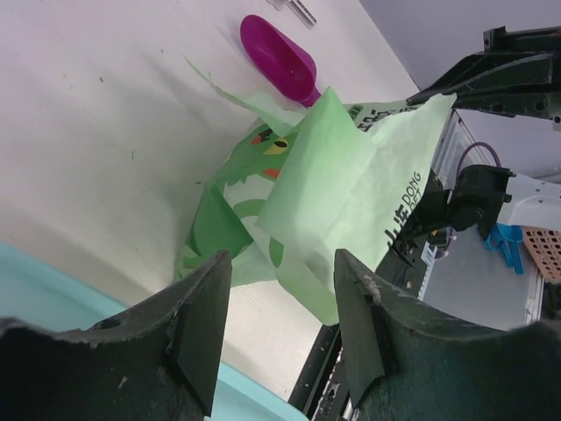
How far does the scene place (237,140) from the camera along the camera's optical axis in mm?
410

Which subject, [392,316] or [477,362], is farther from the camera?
[392,316]

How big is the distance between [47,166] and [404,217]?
11.55 inches

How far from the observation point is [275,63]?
433mm

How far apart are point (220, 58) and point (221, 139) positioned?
105 mm

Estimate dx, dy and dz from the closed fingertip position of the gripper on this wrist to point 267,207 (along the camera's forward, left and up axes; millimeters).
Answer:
(16, 6, 20)

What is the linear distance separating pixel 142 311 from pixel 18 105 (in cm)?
30.3

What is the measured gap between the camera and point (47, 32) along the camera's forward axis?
308 mm

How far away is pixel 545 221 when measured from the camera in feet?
1.50

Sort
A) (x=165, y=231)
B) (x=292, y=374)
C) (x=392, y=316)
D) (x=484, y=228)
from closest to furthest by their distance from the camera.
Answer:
(x=392, y=316) → (x=165, y=231) → (x=292, y=374) → (x=484, y=228)

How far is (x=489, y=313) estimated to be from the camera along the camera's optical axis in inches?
28.08

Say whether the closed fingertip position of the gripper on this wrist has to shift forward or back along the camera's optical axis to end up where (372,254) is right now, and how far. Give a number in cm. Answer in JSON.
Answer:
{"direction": "forward", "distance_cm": 2.9}

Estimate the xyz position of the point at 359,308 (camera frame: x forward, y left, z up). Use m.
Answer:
(0.095, -0.021, -0.028)

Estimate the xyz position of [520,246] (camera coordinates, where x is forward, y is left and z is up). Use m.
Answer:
(0.845, -0.585, -0.092)

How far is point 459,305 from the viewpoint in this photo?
2.123 feet

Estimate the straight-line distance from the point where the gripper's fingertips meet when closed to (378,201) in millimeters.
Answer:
75

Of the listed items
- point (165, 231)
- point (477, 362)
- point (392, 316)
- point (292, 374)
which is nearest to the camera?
point (477, 362)

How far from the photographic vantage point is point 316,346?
0.44 m

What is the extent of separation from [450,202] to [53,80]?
0.52 m

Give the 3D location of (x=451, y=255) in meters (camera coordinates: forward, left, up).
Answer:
(0.658, -0.321, -0.089)

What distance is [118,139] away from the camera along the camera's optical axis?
331mm

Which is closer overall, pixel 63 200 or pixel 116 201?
pixel 63 200

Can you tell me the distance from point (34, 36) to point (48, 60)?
23mm

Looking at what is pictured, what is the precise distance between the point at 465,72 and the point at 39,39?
15.48 inches

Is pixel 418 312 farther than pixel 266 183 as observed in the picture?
No

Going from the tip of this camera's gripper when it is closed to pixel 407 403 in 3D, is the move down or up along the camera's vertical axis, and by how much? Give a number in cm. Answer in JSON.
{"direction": "down", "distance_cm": 1.8}

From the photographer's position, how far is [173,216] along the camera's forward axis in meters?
0.35
